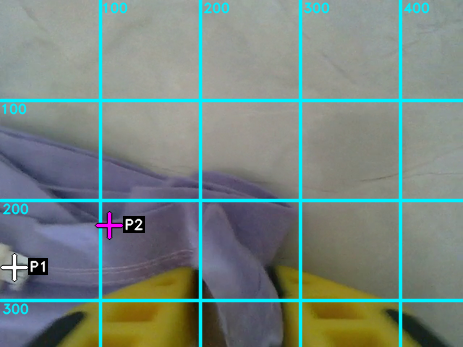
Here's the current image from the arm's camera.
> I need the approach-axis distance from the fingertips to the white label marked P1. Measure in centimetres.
1.4 centimetres
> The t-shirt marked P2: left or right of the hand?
left
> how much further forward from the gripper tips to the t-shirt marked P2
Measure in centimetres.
1.8 centimetres
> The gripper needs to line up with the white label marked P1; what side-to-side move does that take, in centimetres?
8.5 centimetres to the left
